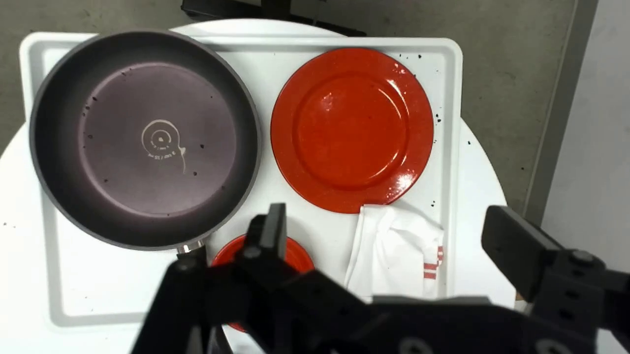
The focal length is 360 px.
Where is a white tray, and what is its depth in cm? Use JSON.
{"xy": [109, 287], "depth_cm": 58.1}
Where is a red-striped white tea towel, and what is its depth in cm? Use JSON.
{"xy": [398, 253], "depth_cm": 56.7}
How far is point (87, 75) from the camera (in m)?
0.512
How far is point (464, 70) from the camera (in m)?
1.356
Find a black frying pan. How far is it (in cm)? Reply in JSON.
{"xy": [157, 137], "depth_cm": 55.3}
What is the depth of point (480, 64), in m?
1.358
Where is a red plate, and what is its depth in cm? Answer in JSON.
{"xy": [352, 130], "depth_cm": 57.0}
